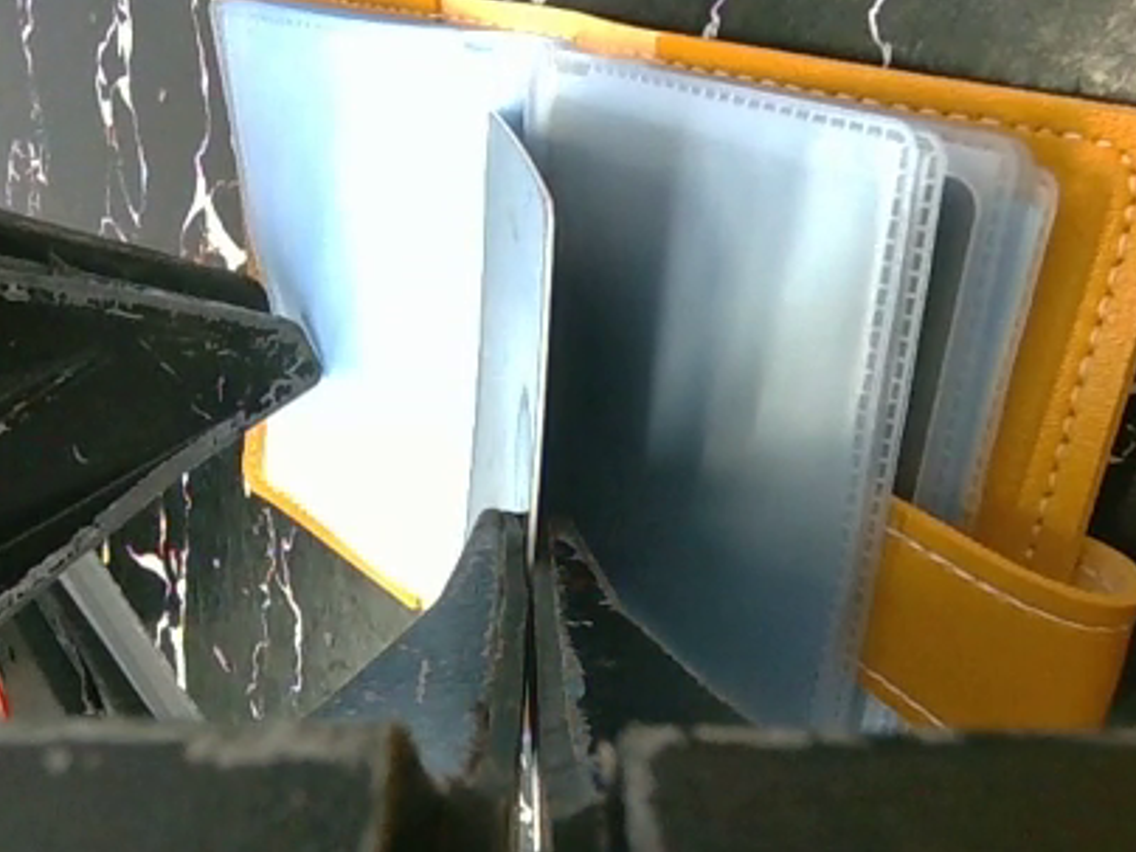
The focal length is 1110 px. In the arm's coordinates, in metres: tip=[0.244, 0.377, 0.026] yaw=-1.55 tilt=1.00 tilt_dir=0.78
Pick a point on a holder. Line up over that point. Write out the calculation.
Holder: pixel (1100, 276)
Spot straight below the gripper: (615, 520)
Error right in the picture ≈ 0.066 m
Error up in the picture ≈ 0.040 m
Picture right, in the arm's axes = (cos(yaw), sin(yaw)) = (cos(-1.55), sin(-1.55)) = (0.021, -1.000)
Picture up, in the arm's axes = (-sin(yaw), cos(yaw)) = (1.000, 0.021)
Move = error right × picture right + error up × picture up = 0.066 × (0.021, -1.000) + 0.040 × (1.000, 0.021) = (0.041, -0.065) m
Goal = tip + move = (0.244, 0.377) + (0.041, -0.065) = (0.285, 0.312) m
Length of the move = √(0.041² + (-0.065)²) = 0.077 m
Lined up before moving (within 0.02 m)? 0.077 ≥ 0.02, so no
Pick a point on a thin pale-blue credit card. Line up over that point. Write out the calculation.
Thin pale-blue credit card: pixel (515, 307)
Spot straight below the gripper: (615, 520)
Error right in the picture ≈ -0.006 m
Error up in the picture ≈ 0.031 m
Picture right, in the arm's axes = (cos(yaw), sin(yaw)) = (cos(-1.55), sin(-1.55)) = (0.021, -1.000)
Picture up, in the arm's axes = (-sin(yaw), cos(yaw)) = (1.000, 0.021)
Move = error right × picture right + error up × picture up = -0.006 × (0.021, -1.000) + 0.031 × (1.000, 0.021) = (0.031, 0.007) m
Goal = tip + move = (0.244, 0.377) + (0.031, 0.007) = (0.275, 0.384) m
Length of the move = √(0.031² + 0.007²) = 0.032 m
Lined up before moving (within 0.02 m)? 0.032 ≥ 0.02, so no
